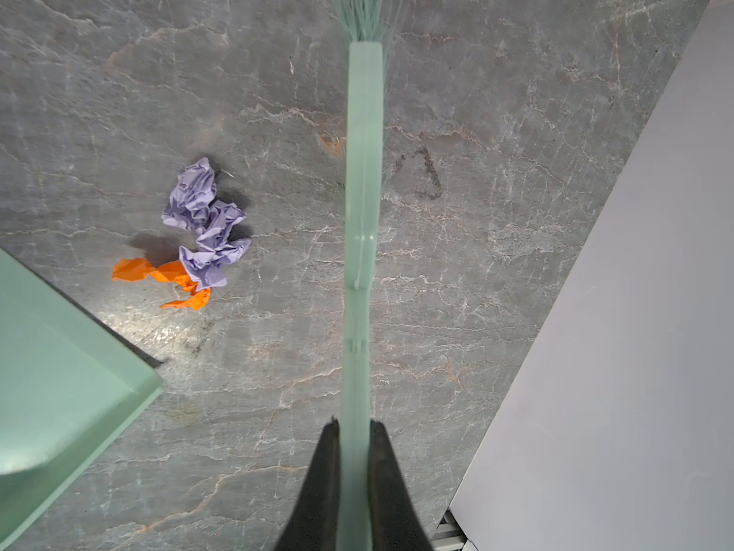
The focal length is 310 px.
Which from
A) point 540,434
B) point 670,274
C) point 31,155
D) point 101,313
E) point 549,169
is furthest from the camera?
point 540,434

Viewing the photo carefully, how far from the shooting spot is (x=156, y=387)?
0.21 metres

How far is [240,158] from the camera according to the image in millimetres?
186

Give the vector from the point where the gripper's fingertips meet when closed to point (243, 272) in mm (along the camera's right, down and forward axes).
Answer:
(-79, -50, 114)

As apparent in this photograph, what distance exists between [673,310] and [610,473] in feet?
0.57

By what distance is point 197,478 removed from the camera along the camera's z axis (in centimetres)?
24.9

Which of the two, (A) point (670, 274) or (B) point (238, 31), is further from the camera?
(A) point (670, 274)

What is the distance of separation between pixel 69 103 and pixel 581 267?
1.515 ft

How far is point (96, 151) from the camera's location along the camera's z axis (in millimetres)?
156

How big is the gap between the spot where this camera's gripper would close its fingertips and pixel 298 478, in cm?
24.6

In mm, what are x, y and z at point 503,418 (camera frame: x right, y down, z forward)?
(182, 181, 435)

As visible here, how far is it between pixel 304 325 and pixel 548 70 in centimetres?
28.0

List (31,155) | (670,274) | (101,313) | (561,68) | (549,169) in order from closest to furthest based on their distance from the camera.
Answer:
(31,155), (101,313), (561,68), (549,169), (670,274)

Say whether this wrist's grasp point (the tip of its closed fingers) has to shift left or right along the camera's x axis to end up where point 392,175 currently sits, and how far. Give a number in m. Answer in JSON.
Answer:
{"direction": "right", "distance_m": 0.025}

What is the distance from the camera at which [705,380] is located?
308 millimetres

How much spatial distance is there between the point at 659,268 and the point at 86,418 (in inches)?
19.91

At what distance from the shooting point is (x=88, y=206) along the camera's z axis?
0.16 metres

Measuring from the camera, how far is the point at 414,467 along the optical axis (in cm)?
36.4

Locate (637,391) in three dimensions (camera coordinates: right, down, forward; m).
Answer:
(0.281, 0.114, 0.343)

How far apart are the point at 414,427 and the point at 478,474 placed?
0.648ft

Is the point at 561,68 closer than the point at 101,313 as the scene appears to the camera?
No

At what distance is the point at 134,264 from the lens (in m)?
0.17

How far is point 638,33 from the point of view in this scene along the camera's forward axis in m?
0.29

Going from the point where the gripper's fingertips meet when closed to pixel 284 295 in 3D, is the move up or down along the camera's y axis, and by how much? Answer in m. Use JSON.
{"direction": "up", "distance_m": 0.034}

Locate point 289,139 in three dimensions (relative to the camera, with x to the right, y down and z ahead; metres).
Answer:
(-0.050, -0.082, 0.194)

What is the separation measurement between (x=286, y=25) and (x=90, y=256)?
170 millimetres

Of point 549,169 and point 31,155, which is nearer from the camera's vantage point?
point 31,155
